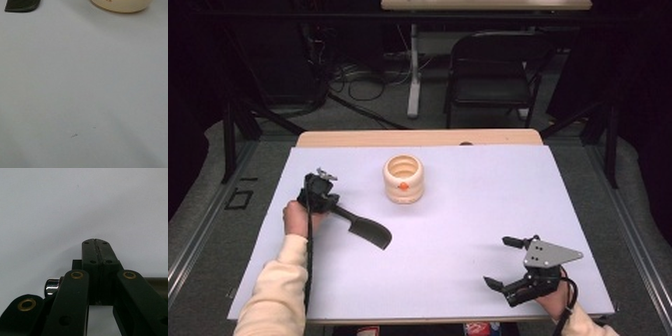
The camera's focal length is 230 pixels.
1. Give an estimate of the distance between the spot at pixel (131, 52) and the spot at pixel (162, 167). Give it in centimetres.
14.1 centimetres
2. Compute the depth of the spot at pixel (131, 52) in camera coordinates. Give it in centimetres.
28.0 centimetres
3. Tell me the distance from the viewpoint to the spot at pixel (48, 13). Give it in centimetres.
32.2 centimetres
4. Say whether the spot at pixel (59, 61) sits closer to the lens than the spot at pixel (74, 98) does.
No
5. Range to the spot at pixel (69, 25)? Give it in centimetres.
30.6 centimetres
